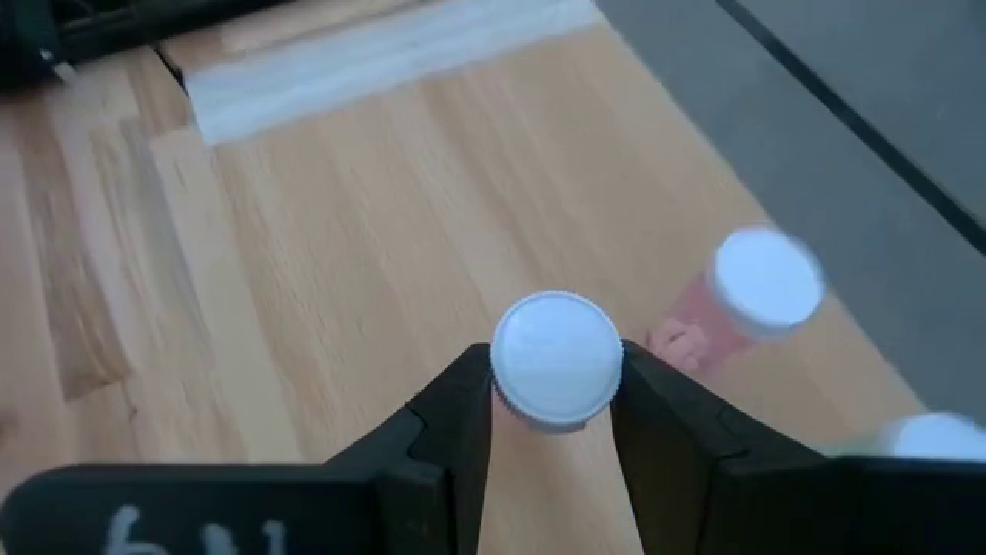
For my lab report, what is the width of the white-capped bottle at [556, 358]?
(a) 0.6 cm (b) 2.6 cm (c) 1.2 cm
(b) 2.6 cm
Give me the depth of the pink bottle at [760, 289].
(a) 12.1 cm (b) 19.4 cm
(a) 12.1 cm
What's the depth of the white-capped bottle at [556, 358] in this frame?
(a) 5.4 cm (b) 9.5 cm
(b) 9.5 cm
